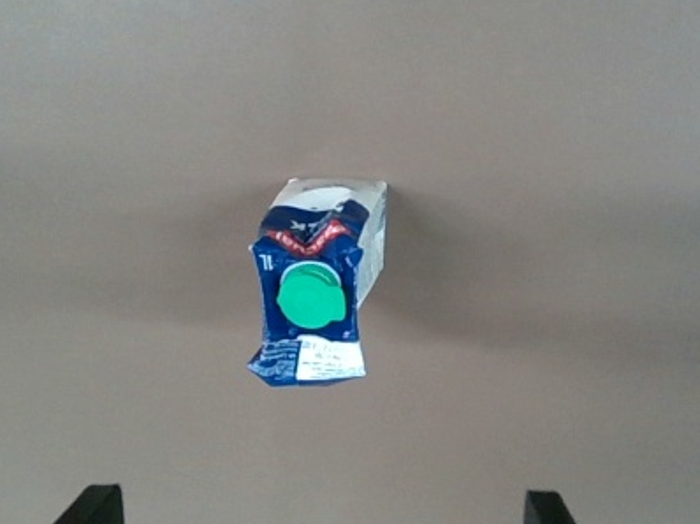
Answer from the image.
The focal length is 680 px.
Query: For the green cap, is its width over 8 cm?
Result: Nope
